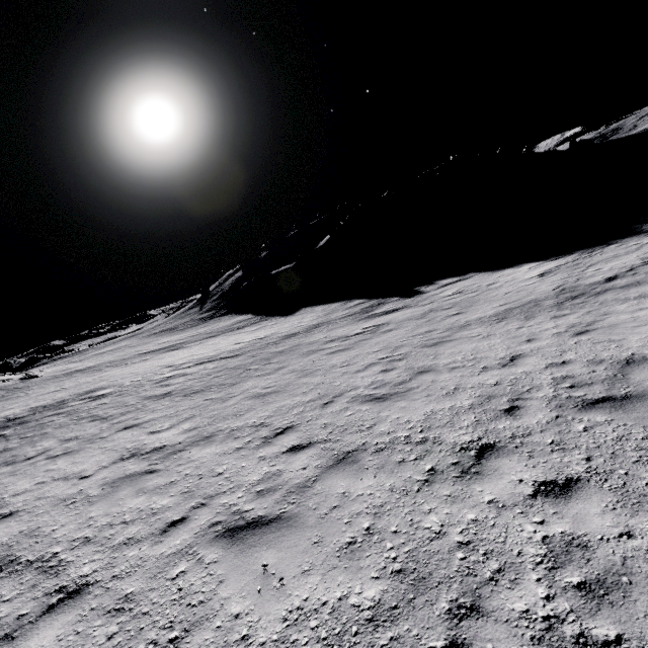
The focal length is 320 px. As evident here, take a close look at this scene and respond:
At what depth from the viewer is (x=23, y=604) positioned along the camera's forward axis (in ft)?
13.6

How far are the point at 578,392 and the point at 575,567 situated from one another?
3729 millimetres

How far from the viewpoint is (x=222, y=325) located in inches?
1564

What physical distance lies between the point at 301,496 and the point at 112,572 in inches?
103

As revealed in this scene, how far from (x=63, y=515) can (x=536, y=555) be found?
765 cm

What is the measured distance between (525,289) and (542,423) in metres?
11.7

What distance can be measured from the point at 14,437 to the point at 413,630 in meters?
16.4

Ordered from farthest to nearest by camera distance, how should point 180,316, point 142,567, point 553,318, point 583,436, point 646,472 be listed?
point 180,316 > point 553,318 > point 583,436 > point 142,567 > point 646,472

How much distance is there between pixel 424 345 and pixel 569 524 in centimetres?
791

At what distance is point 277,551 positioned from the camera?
13.0ft

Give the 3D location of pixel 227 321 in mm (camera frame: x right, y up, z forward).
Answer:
(-12422, 325, 41625)

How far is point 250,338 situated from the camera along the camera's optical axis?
23.9m

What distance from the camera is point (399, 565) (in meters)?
3.39

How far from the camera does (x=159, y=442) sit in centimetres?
847

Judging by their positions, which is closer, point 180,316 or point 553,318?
point 553,318

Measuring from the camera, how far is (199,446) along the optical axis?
764 centimetres

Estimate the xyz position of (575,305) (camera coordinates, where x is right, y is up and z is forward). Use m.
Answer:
(8.54, 0.64, 11.00)

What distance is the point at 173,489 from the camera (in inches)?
236

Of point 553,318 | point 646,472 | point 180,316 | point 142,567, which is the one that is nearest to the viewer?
point 646,472

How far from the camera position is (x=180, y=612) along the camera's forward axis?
3484 millimetres

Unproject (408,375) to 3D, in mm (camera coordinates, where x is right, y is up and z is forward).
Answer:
(2289, -1385, 8773)

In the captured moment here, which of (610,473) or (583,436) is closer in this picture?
(610,473)

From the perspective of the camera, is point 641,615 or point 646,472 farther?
point 646,472
